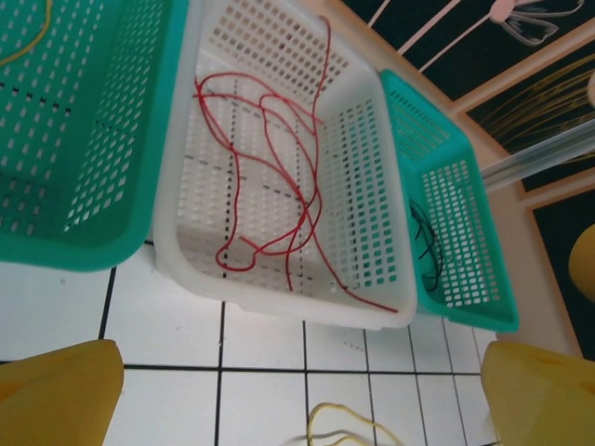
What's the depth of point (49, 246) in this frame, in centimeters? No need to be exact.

17 cm.

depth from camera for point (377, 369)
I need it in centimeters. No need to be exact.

45 cm.

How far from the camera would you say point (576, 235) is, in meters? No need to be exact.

0.71 m.

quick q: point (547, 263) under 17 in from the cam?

No.

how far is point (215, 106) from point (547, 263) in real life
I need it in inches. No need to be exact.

28 in.

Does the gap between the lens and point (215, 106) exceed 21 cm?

Yes.

